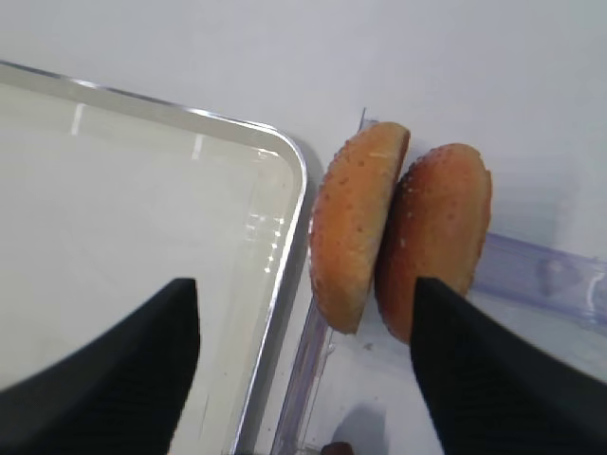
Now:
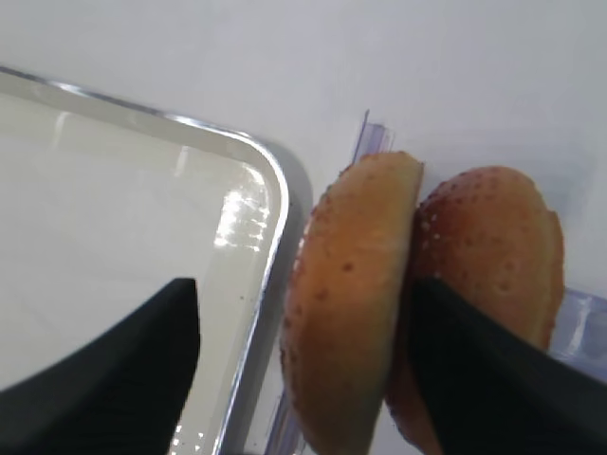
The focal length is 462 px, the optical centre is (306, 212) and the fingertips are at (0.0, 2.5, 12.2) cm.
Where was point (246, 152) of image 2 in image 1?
[269, 141]
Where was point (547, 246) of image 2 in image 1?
[481, 191]
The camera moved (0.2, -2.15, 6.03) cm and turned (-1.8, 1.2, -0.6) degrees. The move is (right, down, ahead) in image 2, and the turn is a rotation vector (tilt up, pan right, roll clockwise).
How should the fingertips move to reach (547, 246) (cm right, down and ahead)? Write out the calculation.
Match in image 1: (481, 191)
Lens distortion: small
Without the rotation = (481, 191) rotated by (1.8, -1.2, 0.6) degrees = (471, 178)
Shift in x = 471 - 547 = -76 px
Pixels from centre = 471 - 306 = 165 px
Depth = (focal length × move right - pixels from centre × move ahead) / shift = (462 × 0.2 - 165 × 6.03) / (-76) = (92.4 - 994.95) / (-76) = -902.55 / (-76) = 11.9 cm
Right of the camera = (x - centre x) × depth / focal length = (547 - 306) × 11.9 / 462 = 6.2 cm
Down from the camera = (y - centre y) × depth / focal length = (246 - 212) × 11.9 / 462 = 0.9 cm
Offset = (right, down, depth) - fingertips = (6.2, 0.9, 11.9) - (0.0, 2.5, 12.2) = (6.2, -1.6, -0.3) cm
Between the fingers? no
